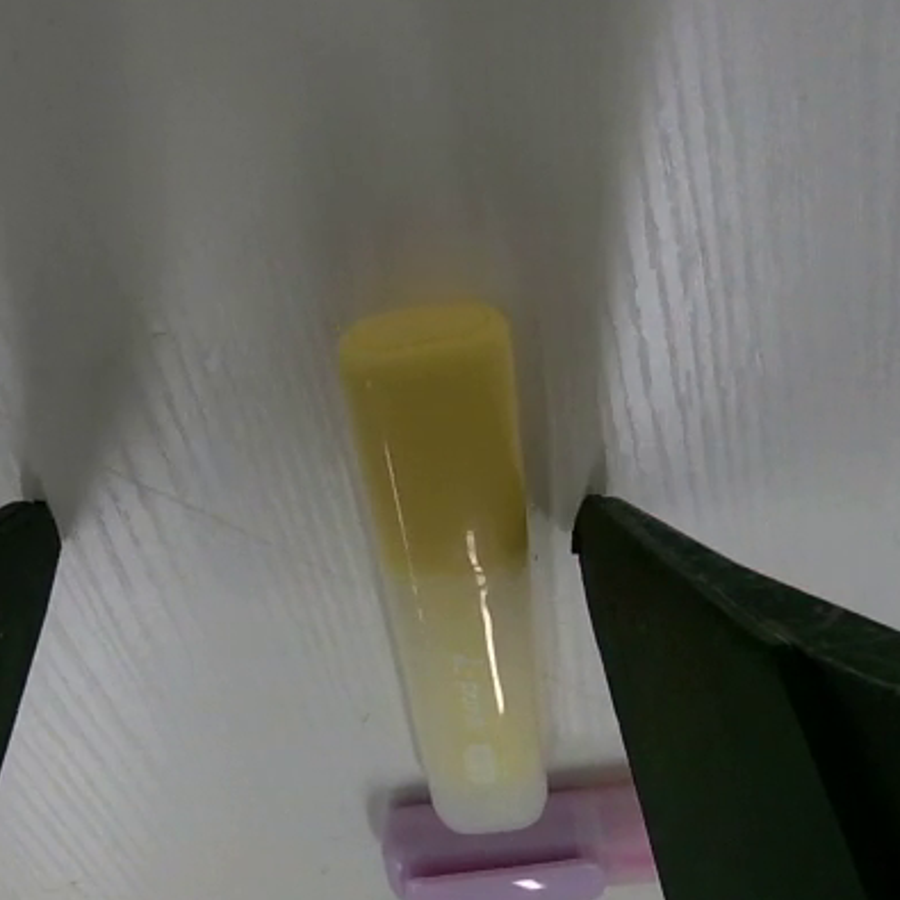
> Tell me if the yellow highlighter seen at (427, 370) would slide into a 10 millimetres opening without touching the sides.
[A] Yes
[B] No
B
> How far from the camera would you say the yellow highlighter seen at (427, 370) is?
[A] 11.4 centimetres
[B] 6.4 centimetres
A
